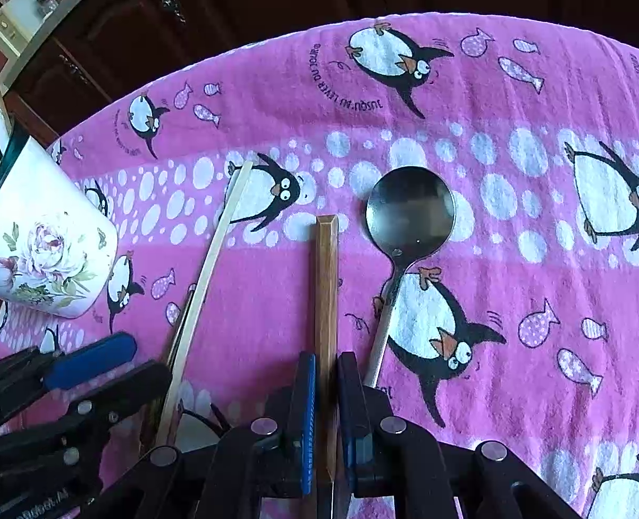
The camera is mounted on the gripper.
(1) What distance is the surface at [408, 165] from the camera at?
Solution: 15.1 centimetres.
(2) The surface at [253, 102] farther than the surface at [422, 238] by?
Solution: 4.7 centimetres.
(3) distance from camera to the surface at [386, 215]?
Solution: 14.5 centimetres.
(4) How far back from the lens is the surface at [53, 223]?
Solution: 15.7 centimetres.
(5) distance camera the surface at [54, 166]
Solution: 16.4 centimetres.
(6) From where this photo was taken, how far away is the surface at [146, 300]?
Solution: 17.6 centimetres.
